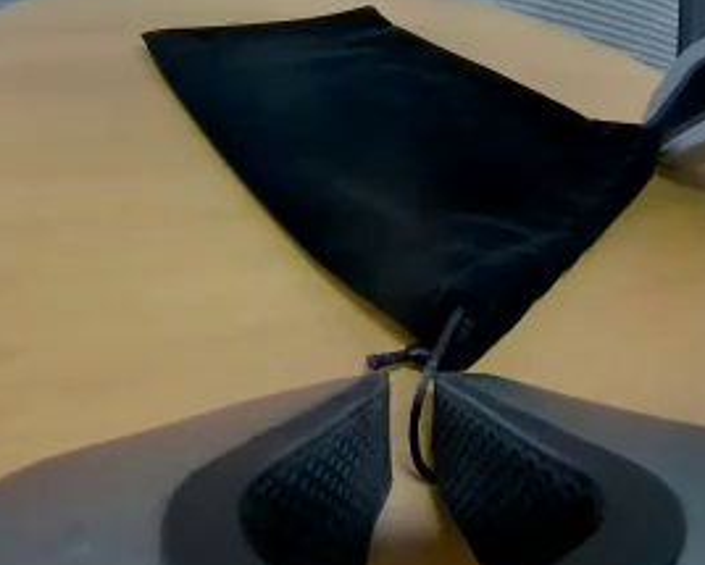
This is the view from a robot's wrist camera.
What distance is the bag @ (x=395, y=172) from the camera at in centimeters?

18.3 centimetres

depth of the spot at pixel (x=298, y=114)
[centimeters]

21.4 centimetres

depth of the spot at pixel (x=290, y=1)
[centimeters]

41.8 centimetres

